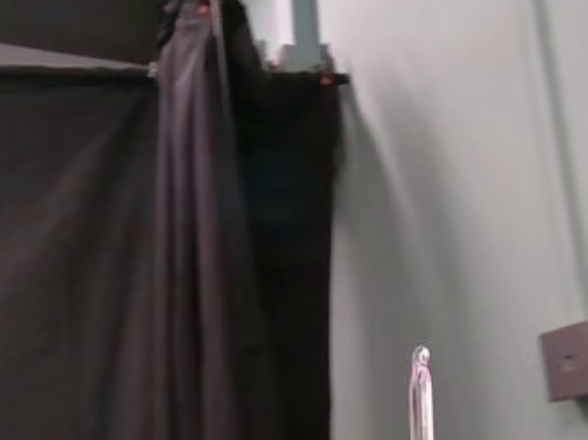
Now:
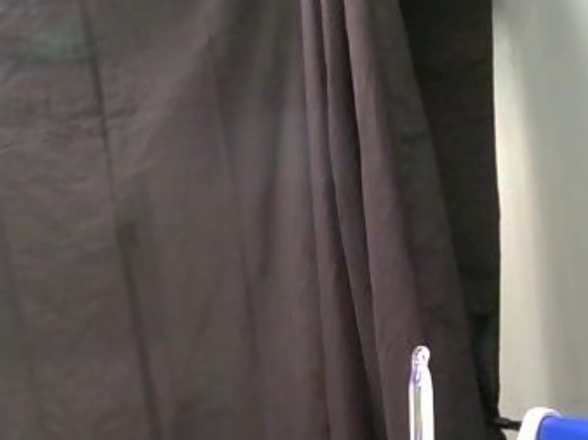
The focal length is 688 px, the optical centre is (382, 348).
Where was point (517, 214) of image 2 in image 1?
[348, 399]
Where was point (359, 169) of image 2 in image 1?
[201, 371]
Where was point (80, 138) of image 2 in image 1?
out of view
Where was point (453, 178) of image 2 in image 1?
[290, 369]
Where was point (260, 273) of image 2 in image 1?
out of view
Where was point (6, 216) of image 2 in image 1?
out of view
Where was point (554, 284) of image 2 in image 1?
out of view
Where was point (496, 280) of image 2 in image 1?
out of view
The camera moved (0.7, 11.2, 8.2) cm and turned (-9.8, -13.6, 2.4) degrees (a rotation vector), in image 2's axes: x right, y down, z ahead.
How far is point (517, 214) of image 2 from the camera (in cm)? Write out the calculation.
In image 1: (348, 399)
Lens distortion: small
Without the rotation = (348, 399) rotated by (9.8, 13.6, -2.4) degrees = (513, 278)
Disparity in y = 278 - 214 = 64 px
Pixels from centre = 278 - 348 = -70 px
Depth = (focal length · move down - pixels from centre · move ahead) / disparity = (688 · 11.2 - (-70) · 8.2) / 64 = (7705.6 - (-574)) / 64 = 8279.6 / 64 = 129.4 cm
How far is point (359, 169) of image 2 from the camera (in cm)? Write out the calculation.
In image 1: (201, 371)
Lens distortion: small
Without the rotation = (201, 371) rotated by (9.8, 13.6, -2.4) degrees = (367, 257)
Disparity in y = 257 - 169 = 88 px
Pixels from centre = 257 - 348 = -91 px
Depth = (focal length · move down - pixels from centre · move ahead) / disparity = (688 · 11.2 - (-91) · 8.2) / 88 = (7705.6 - (-746.2)) / 88 = 8451.8 / 88 = 96.0 cm
